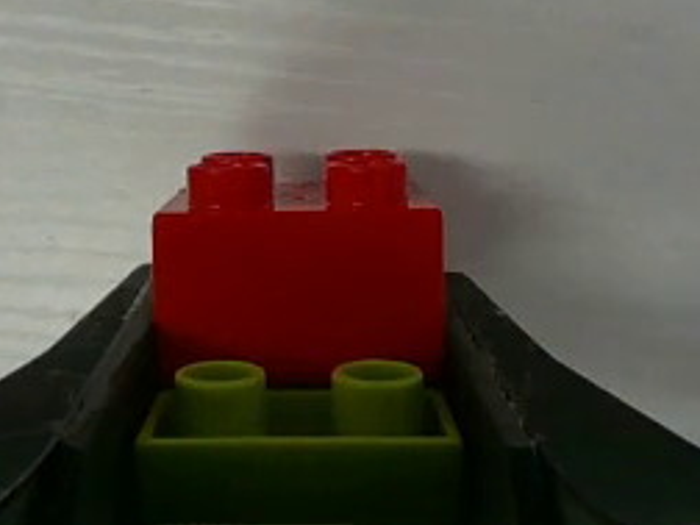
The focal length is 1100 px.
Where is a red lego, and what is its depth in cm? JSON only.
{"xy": [298, 276], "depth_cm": 12.3}
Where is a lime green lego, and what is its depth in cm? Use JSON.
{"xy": [293, 490], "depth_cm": 10.7}
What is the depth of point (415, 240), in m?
0.122
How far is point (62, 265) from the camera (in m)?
0.168
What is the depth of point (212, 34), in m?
0.154
